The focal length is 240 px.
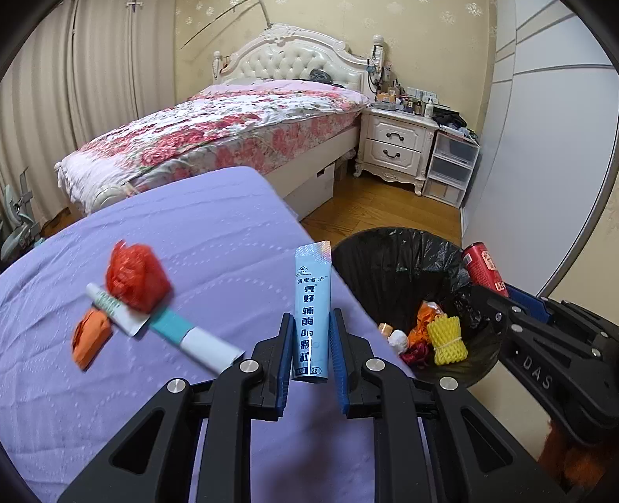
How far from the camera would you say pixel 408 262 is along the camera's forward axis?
1.202 feet

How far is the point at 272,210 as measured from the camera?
271 mm

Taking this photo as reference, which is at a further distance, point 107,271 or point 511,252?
point 511,252

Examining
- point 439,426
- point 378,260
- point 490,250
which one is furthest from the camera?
point 490,250

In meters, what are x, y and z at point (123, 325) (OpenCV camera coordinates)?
(-0.152, 0.058, 0.145)

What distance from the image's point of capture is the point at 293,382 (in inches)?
5.20

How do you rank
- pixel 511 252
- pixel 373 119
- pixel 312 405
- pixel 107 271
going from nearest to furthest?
pixel 312 405 < pixel 107 271 < pixel 511 252 < pixel 373 119

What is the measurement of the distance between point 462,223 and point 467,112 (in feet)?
3.150

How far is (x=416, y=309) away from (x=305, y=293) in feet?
1.032

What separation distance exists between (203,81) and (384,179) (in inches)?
101.42

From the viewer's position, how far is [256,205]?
0.278m

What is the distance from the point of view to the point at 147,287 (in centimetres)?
15.6

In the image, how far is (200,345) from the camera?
13.3 cm

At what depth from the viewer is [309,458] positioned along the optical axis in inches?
3.78

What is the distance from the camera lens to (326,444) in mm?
103

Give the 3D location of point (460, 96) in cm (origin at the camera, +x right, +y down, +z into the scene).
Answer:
(119.3, -125.5, 133.0)

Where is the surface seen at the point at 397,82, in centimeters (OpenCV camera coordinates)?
(69.9, -136.6, 148.9)

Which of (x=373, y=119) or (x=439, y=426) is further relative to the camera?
(x=373, y=119)

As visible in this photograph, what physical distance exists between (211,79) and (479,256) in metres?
3.243

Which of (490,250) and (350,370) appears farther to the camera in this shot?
(490,250)

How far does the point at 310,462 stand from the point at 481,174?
5.383ft

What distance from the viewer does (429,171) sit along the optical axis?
4.982 ft

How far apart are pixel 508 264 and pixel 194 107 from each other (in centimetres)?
182.3
